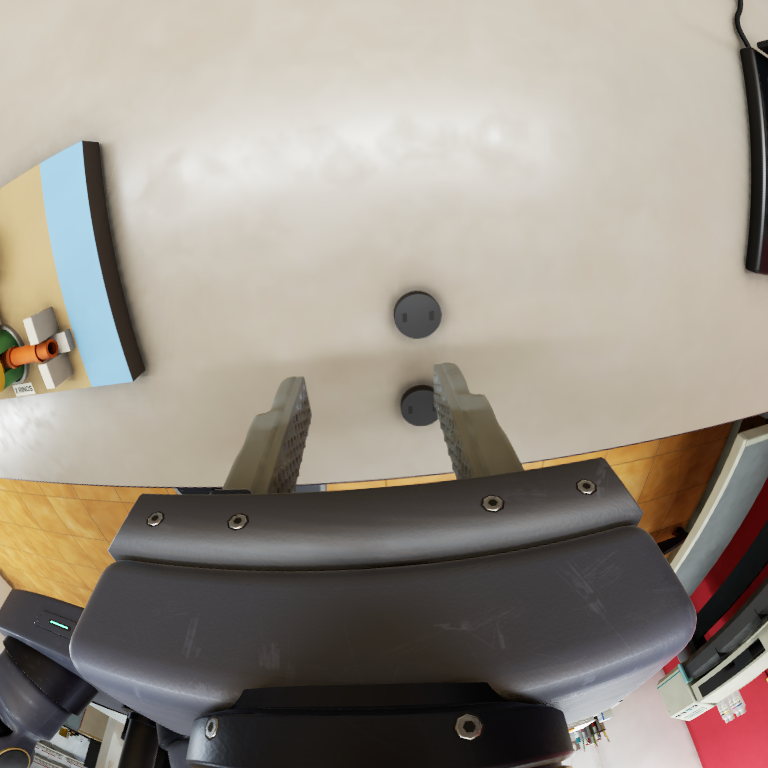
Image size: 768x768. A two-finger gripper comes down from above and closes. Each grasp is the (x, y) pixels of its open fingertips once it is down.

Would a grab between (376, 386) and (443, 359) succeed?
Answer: No

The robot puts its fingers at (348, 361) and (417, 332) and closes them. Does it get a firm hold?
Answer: No

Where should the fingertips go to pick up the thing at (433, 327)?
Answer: [[379, 326], [451, 297]]

